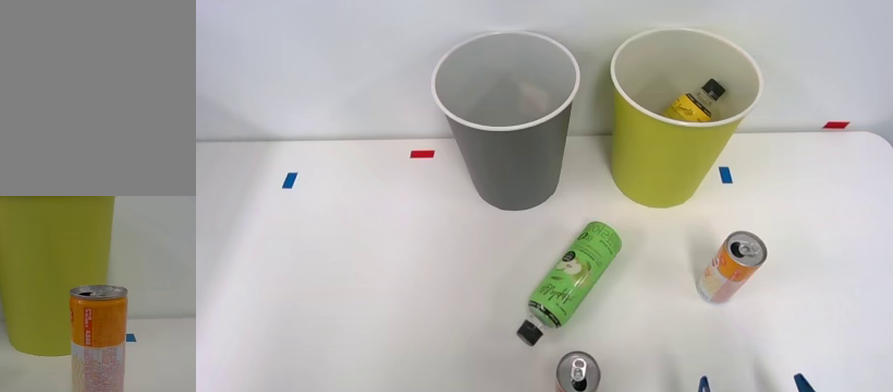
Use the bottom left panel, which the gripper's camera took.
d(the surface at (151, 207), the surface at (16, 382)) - 0.39 meters.
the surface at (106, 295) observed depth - 0.25 meters.
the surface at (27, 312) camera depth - 0.43 meters.
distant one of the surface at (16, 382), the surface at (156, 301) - The surface at (156, 301).
